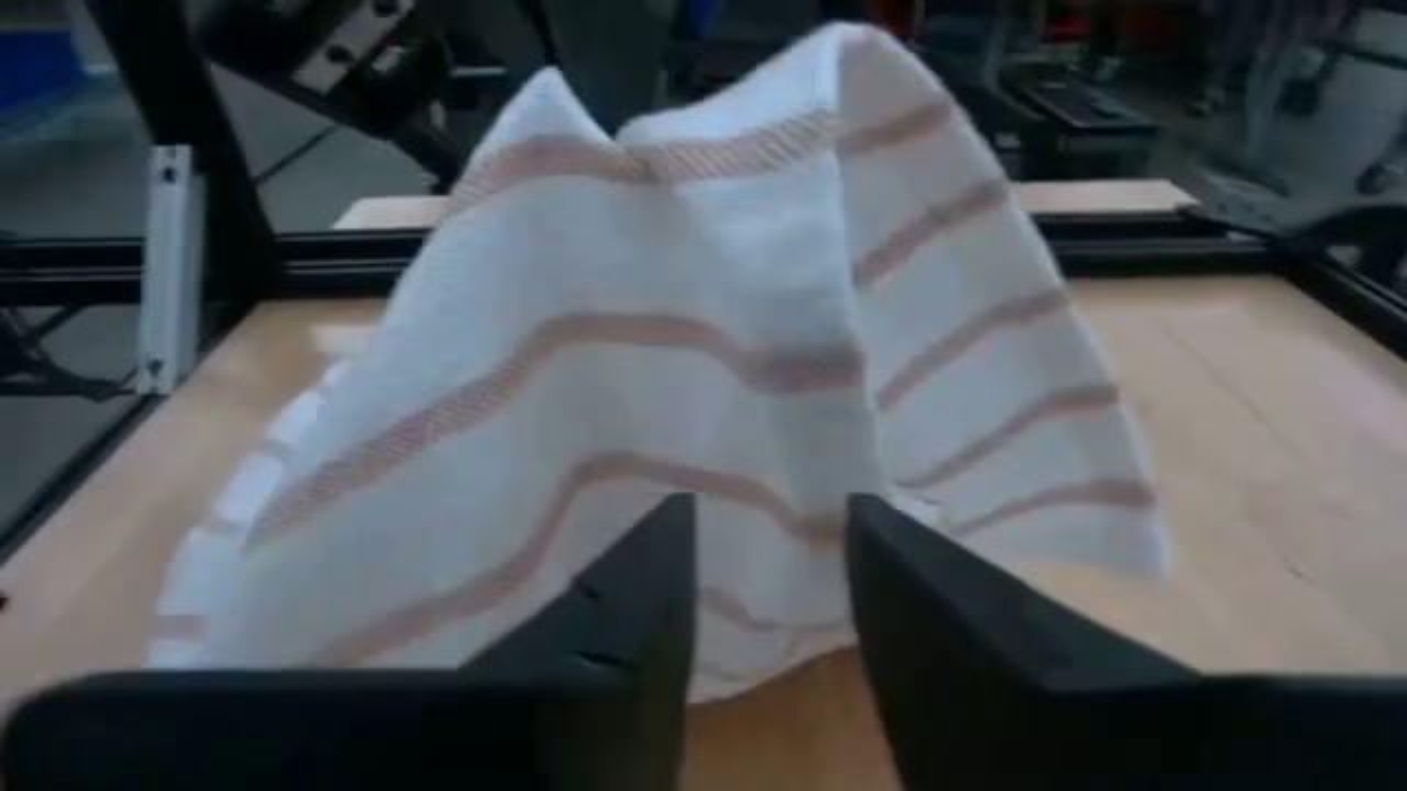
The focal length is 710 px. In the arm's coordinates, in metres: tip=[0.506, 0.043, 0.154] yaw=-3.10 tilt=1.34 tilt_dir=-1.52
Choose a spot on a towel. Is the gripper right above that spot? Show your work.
Towel: at (704, 372)
Going straight down, the gripper lands: below the picture
Error right in the picture ≈ -0.011 m
Error up in the picture ≈ 0.024 m
Picture right, in the arm's axes = (cos(yaw), sin(yaw)) = (cos(-3.10), sin(-3.10)) = (-0.999, -0.042)
Picture up, in the arm's axes = (-sin(yaw), cos(yaw)) = (0.042, -0.999)
Move = error right * picture right + error up * picture up = -0.011 * (-0.999, -0.042) + 0.024 * (0.042, -0.999) = (0.012, -0.024) m
Goal = tip + move = (0.506, 0.043) + (0.012, -0.024) = (0.518, 0.019) m
Distance to move = sqrt(0.012^2 + (-0.024)^2) = 0.027 m
Lined up (within 0.02 m)? 0.027 >= 0.02, so no
